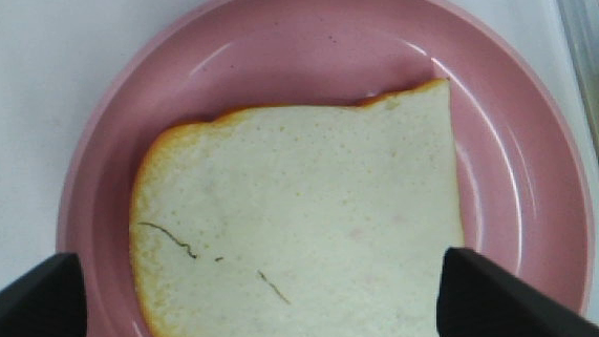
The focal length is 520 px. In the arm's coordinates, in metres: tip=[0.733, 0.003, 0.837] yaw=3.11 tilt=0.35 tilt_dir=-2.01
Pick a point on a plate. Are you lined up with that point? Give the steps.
Plate: at (322, 38)
Spot straight below the gripper: (228, 228)
Error right in the image ≈ 0.040 m
Error up in the image ≈ 0.075 m
Image right, in the arm's axes = (cos(yaw), sin(yaw)) = (cos(3.11), sin(3.11)) = (-1.000, 0.032)
Image up, in the arm's axes = (-sin(yaw), cos(yaw)) = (-0.032, -1.000)
Move = error right · image right + error up · image up = 0.040 · (-1.000, 0.032) + 0.075 · (-0.032, -1.000) = (-0.042, -0.074) m
New position = tip + move = (0.733, 0.003) + (-0.042, -0.074) = (0.691, -0.071) m
Distance to move = √((-0.042)² + (-0.074)²) = 0.085 m
Lined up (within 0.02 m)? 0.085 ≥ 0.02, so no
